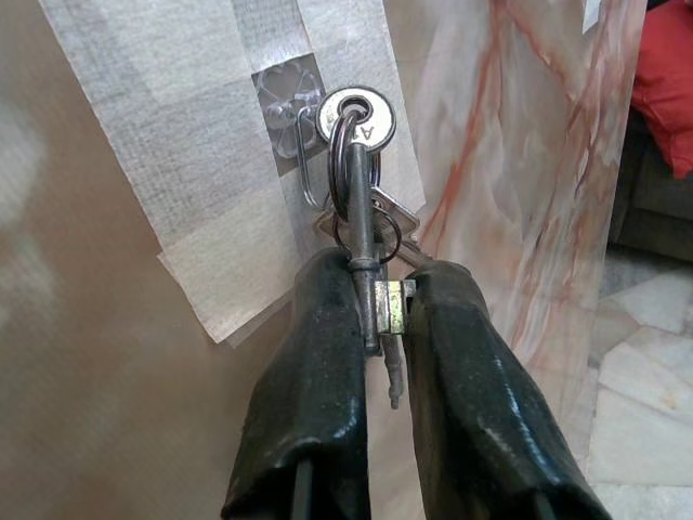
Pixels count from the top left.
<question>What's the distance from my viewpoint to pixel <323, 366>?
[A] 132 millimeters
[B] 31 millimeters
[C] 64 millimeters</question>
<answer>C</answer>
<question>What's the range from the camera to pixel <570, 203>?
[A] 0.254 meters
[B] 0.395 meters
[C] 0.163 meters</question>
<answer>B</answer>
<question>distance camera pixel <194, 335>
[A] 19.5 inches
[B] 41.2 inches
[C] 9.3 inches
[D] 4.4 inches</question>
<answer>D</answer>
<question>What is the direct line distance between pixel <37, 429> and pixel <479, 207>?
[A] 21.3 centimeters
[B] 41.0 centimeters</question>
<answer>A</answer>
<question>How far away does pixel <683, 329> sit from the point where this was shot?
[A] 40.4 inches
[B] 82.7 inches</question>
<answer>A</answer>
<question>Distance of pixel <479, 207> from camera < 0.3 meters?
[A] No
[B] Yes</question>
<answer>B</answer>
